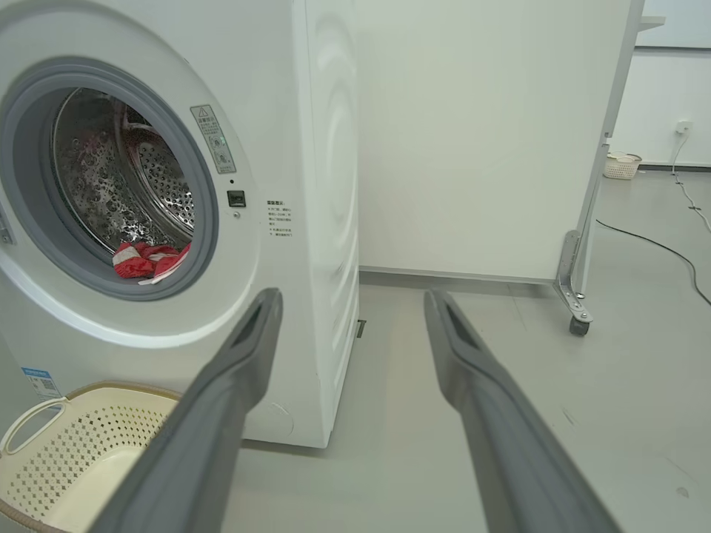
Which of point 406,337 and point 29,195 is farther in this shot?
point 406,337

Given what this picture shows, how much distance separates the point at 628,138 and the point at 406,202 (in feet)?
9.54

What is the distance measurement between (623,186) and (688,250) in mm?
1135

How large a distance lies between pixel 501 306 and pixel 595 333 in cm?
24.6

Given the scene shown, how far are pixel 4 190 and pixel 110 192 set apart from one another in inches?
7.80

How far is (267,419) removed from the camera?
60.0 cm

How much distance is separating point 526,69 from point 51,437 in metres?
1.21

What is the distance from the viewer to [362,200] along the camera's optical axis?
107.6 cm

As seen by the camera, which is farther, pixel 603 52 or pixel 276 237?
pixel 603 52

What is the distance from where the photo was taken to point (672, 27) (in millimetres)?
2604

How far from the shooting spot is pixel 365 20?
0.89 m

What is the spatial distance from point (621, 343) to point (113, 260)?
3.751 ft

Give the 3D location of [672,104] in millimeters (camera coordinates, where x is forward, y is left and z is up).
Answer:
(2863, -2397, 1223)

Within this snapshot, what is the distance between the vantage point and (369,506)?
21.57 inches

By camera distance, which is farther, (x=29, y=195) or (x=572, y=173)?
(x=572, y=173)

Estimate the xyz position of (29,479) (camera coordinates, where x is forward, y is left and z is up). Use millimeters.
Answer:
(487, 496, -323)

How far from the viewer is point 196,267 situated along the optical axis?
19.66 inches

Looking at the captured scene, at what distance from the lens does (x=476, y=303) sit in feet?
3.65

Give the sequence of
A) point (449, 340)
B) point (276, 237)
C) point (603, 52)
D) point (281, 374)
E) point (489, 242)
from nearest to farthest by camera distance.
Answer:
point (449, 340)
point (276, 237)
point (281, 374)
point (603, 52)
point (489, 242)

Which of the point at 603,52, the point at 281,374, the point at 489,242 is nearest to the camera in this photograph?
the point at 281,374

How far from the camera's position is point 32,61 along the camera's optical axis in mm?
419

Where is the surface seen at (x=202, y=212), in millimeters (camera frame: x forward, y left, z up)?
(464, 199, 71)

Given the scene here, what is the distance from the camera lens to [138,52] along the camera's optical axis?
0.40m
